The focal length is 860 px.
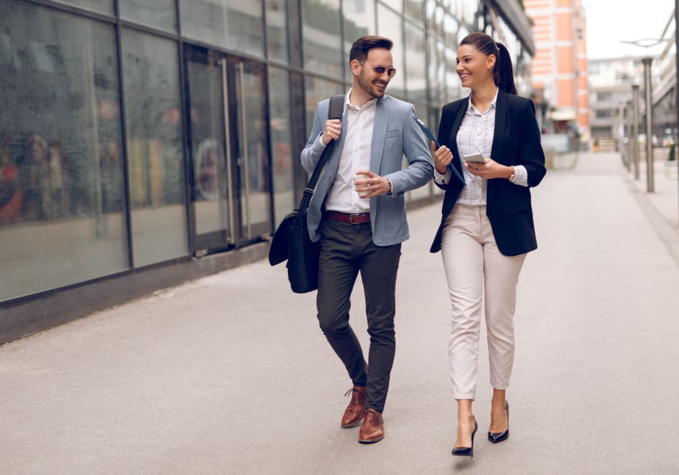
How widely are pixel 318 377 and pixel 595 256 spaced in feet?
22.6

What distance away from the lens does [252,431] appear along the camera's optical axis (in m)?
4.50

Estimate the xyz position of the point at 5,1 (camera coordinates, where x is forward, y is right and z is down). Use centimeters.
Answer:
(709, -276, -196)

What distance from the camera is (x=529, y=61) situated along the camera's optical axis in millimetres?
61062

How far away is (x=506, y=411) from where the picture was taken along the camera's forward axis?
167 inches

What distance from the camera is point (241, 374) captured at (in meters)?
5.71

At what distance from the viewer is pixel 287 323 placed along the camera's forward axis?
7.36m

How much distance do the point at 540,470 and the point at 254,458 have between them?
132cm

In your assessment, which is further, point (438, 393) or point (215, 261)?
point (215, 261)

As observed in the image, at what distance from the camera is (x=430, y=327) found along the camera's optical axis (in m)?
7.07

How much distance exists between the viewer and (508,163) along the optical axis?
4102mm

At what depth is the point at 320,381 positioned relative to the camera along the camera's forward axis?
5.46m

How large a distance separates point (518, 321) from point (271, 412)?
3107 millimetres

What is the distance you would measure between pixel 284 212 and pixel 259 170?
128 centimetres

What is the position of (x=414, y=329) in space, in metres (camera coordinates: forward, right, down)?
(7.00, 0.61, 0.75)

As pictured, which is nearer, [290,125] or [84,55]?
[84,55]

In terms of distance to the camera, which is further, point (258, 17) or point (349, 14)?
point (349, 14)

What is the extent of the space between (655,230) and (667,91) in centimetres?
4863

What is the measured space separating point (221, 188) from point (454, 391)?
297 inches

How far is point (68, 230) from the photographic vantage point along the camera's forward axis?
26.0 feet

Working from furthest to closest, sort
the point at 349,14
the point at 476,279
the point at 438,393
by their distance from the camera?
the point at 349,14
the point at 438,393
the point at 476,279

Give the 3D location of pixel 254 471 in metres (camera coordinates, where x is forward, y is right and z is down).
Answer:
(3.88, -0.38, 1.06)

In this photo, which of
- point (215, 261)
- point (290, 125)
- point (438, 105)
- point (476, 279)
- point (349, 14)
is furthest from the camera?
point (438, 105)
